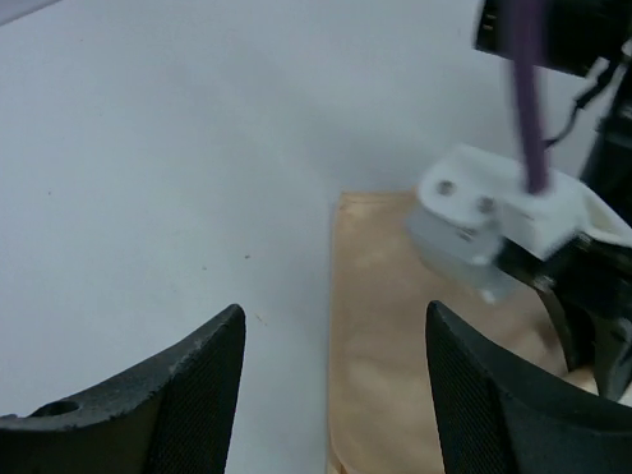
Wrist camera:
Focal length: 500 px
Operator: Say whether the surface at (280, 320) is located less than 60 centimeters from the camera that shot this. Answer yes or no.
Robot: yes
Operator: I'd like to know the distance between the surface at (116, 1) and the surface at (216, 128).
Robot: 20.7 centimeters
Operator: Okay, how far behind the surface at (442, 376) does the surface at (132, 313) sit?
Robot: 20.0 centimeters
